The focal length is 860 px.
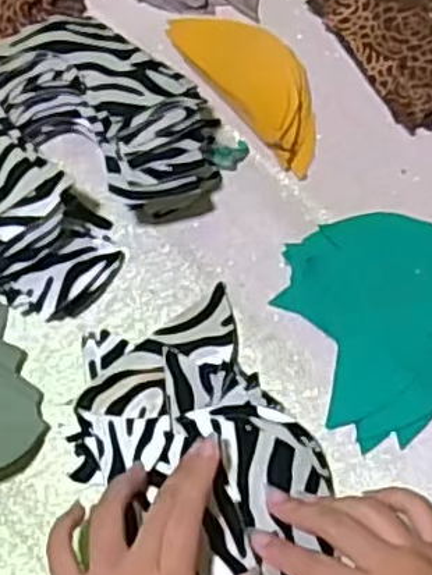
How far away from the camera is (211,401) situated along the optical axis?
48.9 cm

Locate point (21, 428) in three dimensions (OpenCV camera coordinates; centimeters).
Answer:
(-11.2, 8.1, 49.8)

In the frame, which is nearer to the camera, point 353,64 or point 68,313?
point 68,313

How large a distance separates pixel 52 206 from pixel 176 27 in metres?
0.175

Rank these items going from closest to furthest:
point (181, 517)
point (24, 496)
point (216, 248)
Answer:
point (181, 517)
point (24, 496)
point (216, 248)

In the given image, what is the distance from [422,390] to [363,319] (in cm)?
5.4

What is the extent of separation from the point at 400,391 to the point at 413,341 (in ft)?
0.100

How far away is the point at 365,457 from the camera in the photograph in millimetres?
502

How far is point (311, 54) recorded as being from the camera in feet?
1.949

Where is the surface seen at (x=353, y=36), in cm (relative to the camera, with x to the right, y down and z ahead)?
(9.5, -17.4, 58.8)

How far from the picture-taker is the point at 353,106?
581 mm

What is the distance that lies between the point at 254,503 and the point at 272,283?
14.2 cm

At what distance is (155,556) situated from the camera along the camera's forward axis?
0.420m

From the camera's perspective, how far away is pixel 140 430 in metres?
0.486

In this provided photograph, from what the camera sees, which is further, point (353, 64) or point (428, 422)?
point (353, 64)

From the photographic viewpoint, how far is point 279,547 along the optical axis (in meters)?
0.449

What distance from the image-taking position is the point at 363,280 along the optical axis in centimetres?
51.1

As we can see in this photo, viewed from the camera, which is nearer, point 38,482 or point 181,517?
point 181,517

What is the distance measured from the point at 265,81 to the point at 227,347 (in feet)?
0.589

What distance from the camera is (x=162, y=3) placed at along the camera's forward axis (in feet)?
1.985

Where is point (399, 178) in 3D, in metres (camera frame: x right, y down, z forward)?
(0.121, -0.072, 0.566)

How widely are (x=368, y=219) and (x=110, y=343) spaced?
0.178m

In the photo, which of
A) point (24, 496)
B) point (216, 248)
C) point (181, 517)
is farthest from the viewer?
point (216, 248)
